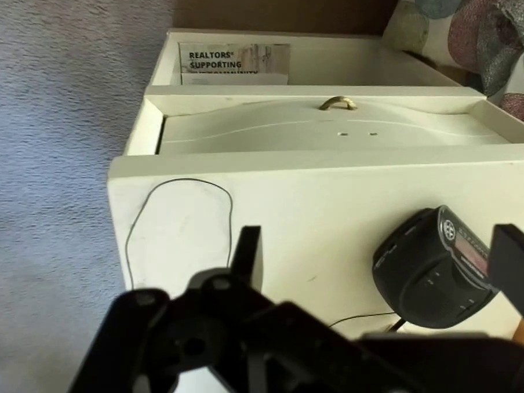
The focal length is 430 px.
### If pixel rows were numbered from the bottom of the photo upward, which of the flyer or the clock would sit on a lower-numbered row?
the clock

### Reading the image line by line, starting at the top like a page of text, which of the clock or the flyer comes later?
the clock

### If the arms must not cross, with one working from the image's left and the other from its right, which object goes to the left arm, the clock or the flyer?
the flyer

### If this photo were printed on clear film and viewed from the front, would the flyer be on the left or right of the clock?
left

